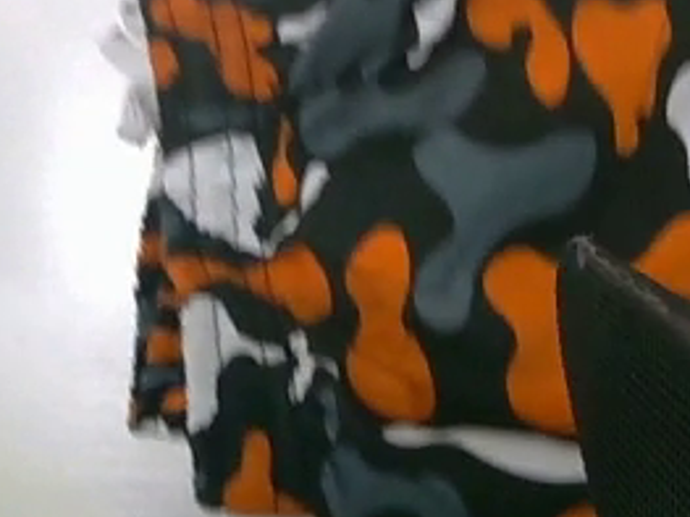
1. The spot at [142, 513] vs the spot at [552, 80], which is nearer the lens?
the spot at [552, 80]
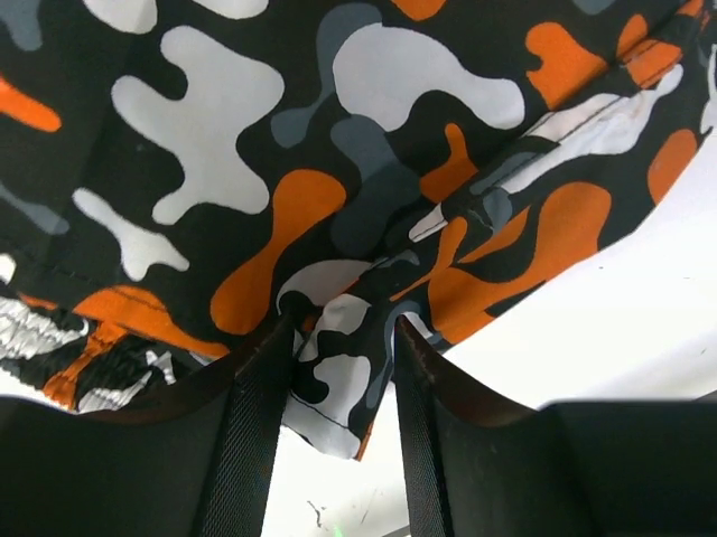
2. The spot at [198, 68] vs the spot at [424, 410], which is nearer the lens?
the spot at [424, 410]
